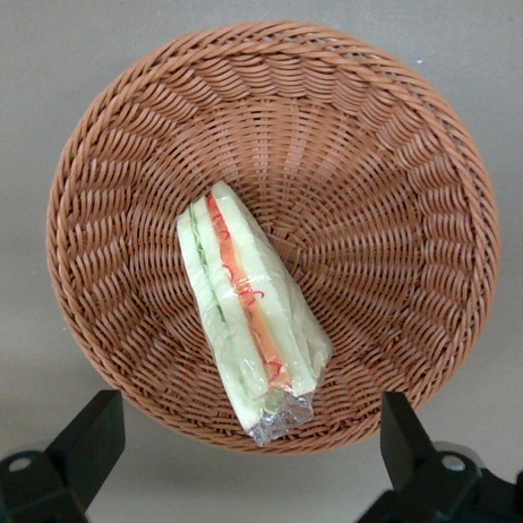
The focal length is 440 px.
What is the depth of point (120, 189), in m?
0.31
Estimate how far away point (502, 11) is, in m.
0.28
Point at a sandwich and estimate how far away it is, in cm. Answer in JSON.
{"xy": [250, 311], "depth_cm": 25.0}
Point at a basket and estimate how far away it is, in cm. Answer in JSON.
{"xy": [400, 128], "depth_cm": 27.3}
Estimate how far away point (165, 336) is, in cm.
35.1
